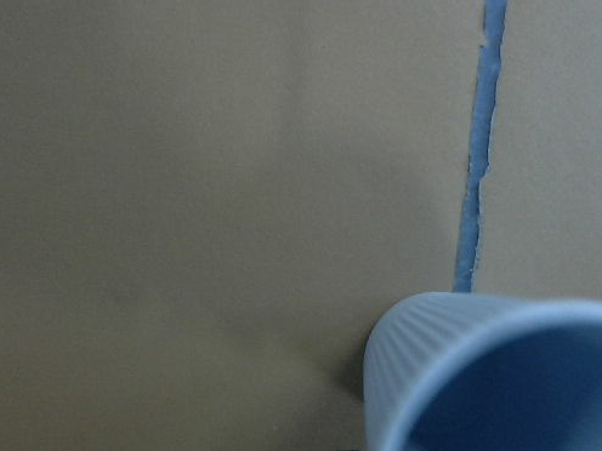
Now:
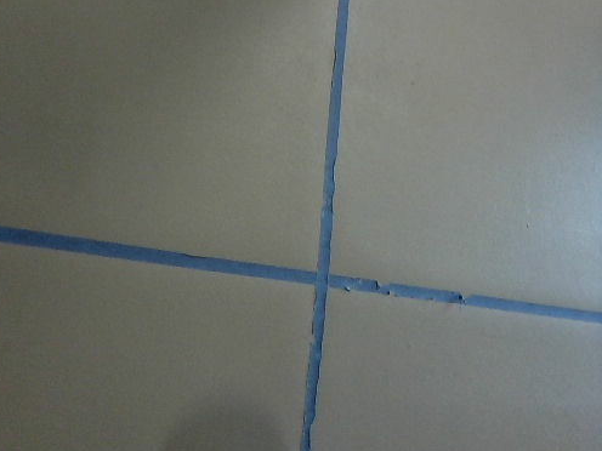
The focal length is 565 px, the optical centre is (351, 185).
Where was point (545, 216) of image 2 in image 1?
out of view
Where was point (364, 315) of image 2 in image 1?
[582, 7]
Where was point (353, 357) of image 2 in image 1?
[560, 76]
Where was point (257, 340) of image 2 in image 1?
[386, 34]
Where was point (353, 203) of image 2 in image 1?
out of view
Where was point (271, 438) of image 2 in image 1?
[412, 196]
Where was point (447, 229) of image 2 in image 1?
out of view
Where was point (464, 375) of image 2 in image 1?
out of view
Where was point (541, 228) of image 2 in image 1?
out of view
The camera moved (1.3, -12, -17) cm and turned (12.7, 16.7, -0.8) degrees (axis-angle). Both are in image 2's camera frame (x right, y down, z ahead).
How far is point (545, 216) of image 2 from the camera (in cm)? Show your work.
Match in image 1: out of view, so can't triangulate
Estimated depth ≈ 54.1 cm
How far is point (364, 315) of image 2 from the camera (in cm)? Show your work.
Match in image 1: (582, 7)
Lens distortion: small
Corrected for the turn = (582, 7) rotated by (-12.7, -16.7, 0.8) degrees = (401, 148)
Disparity in y = 148 − 315 = -167 px
Pixels from centre = 148 − 185 = -37 px
Depth = (focal length × move down − pixels from centre × move ahead) / disparity = (565 × (-12) − (-37) × (-17)) / (-167) = (-6780 − 629) / (-167) = -7409 / (-167) = 44.4 cm
